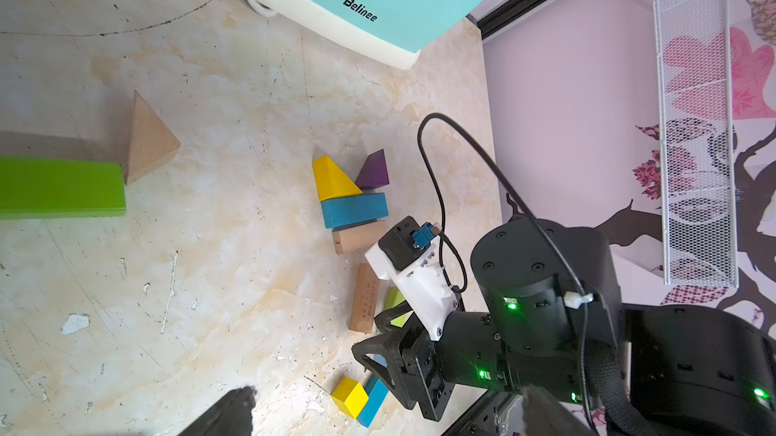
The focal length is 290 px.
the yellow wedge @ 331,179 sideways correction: left 5.3 centimeters
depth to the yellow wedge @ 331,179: 30.2 centimeters
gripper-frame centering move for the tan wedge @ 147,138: left 16.0 centimeters / up 5.9 centimeters
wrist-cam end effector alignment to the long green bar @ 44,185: left 19.0 centimeters / up 4.2 centimeters
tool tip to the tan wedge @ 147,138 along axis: 14.3 centimeters
